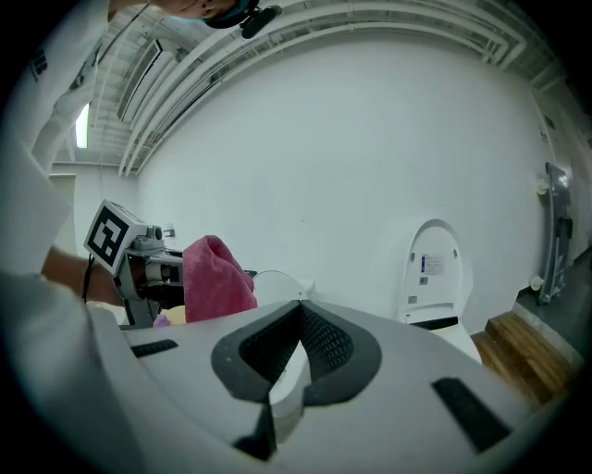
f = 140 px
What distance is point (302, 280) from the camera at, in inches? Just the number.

30.5

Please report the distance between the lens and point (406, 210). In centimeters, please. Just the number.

66.6

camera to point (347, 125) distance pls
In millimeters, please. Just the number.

713

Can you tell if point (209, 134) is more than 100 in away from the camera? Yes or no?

No

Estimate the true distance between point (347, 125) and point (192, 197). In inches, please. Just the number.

61.1

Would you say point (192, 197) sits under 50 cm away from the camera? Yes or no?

No

